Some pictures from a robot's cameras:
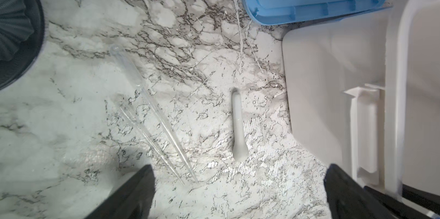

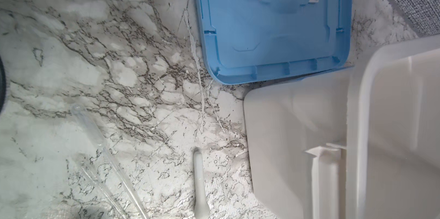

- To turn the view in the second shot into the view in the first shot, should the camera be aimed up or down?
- Down.
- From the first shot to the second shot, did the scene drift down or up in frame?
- Down.
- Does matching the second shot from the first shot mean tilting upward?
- Yes.
